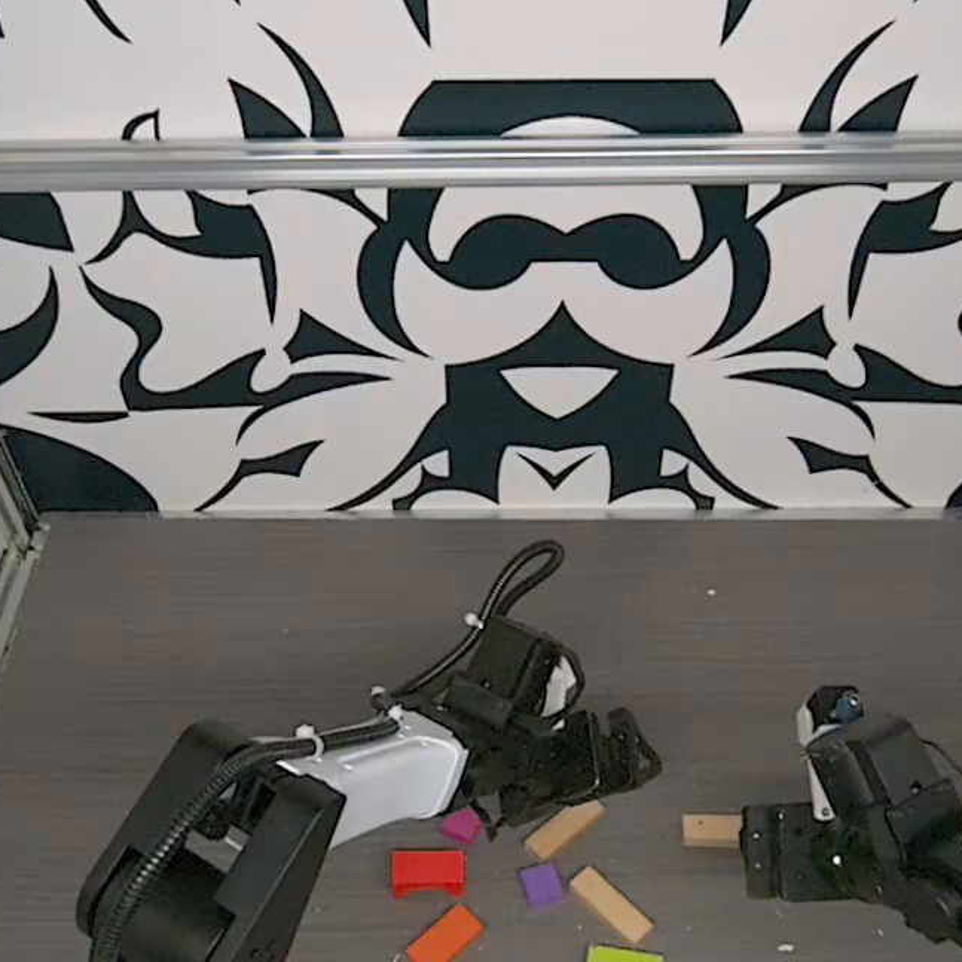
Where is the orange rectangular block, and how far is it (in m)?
(457, 928), 0.922 m
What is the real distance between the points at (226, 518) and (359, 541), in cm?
14.9
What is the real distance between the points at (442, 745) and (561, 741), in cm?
19.8
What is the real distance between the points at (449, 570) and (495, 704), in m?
0.45
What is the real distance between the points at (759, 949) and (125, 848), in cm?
55.1
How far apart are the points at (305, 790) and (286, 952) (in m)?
0.09
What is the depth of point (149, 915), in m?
0.55
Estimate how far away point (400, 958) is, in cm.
91.1
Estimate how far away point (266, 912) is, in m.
0.54
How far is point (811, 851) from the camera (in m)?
0.78
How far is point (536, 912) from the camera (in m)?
0.94
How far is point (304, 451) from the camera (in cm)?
121.8
